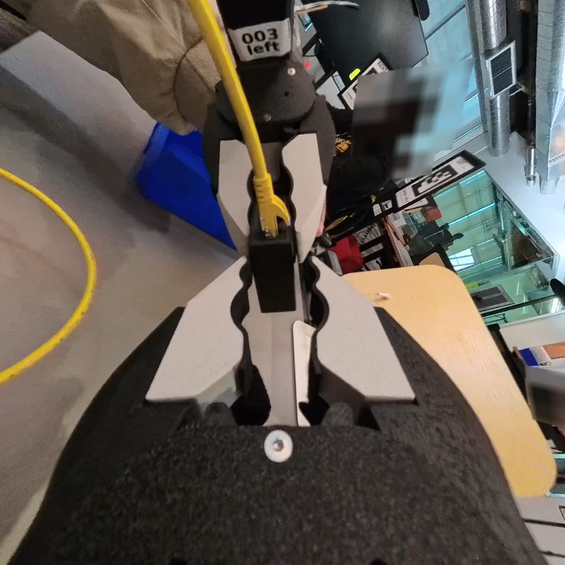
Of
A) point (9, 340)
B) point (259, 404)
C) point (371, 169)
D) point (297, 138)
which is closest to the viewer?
point (297, 138)

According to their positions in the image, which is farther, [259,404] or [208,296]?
[259,404]

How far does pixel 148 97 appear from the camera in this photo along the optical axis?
0.863 ft

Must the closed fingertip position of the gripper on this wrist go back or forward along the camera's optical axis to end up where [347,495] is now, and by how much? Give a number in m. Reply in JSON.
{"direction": "back", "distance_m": 0.109}

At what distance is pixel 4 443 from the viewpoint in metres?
0.180

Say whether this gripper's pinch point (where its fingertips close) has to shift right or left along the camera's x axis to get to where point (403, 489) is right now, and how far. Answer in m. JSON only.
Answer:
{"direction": "right", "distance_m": 0.023}

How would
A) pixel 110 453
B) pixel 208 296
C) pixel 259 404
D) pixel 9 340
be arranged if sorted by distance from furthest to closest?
pixel 259 404
pixel 9 340
pixel 208 296
pixel 110 453

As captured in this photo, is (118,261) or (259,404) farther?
(259,404)

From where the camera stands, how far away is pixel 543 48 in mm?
2661

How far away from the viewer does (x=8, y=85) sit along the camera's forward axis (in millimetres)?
276

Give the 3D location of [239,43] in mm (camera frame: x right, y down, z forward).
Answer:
(-29, -161, 160)

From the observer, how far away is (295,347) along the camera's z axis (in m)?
0.495

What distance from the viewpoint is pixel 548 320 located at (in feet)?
14.598

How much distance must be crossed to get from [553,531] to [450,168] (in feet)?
20.701

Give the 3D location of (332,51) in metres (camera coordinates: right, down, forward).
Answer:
(0.610, -2.821, 2.900)

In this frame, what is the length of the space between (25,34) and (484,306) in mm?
2197

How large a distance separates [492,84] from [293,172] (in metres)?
5.852

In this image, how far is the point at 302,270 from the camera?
0.659 m

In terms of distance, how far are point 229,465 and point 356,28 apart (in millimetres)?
4094

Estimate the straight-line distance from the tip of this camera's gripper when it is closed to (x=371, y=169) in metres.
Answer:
1.161

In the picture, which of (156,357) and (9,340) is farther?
(9,340)

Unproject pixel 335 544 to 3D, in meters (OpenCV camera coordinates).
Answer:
(0.009, 0.042, 0.038)

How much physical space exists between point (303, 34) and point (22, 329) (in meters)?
4.647

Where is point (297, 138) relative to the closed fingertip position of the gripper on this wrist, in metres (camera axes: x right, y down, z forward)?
(0.011, -0.088, 0.018)

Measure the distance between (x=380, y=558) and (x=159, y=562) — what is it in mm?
34

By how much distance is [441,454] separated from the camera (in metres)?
0.052

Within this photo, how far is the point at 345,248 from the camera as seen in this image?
103.43 inches
